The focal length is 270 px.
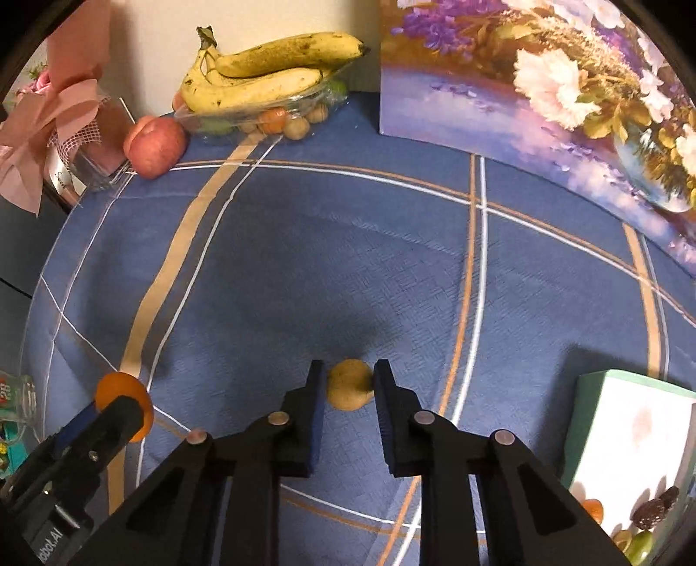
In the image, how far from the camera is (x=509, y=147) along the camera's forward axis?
7.07 inches

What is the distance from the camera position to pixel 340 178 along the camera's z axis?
198 mm

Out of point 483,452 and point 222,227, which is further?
point 222,227

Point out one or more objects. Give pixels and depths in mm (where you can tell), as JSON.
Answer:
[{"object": "flower painting", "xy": [544, 86]}, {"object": "small tan round fruit", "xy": [351, 385], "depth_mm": 126}, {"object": "clear tray", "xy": [261, 118]}, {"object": "glass", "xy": [15, 398]}]

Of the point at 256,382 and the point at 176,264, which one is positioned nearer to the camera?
the point at 256,382

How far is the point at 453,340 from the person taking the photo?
146mm

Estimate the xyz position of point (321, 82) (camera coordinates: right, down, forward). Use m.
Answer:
(-0.023, -0.199, 0.186)

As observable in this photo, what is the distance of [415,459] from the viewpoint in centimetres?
6.6

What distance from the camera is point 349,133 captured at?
222mm

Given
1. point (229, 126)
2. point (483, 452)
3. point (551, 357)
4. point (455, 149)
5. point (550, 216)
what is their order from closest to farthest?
point (483, 452) < point (551, 357) < point (550, 216) < point (455, 149) < point (229, 126)

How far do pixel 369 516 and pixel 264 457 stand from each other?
0.105 meters

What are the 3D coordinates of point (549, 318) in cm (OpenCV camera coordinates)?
(13.6, 1.3, 14.1)

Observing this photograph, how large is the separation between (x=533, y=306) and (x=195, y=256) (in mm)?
250

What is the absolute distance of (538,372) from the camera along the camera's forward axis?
0.132 meters

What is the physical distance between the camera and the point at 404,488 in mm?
121

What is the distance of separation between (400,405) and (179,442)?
15.6 cm

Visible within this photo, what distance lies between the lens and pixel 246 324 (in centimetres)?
16.3

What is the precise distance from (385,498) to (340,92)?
34.6 centimetres
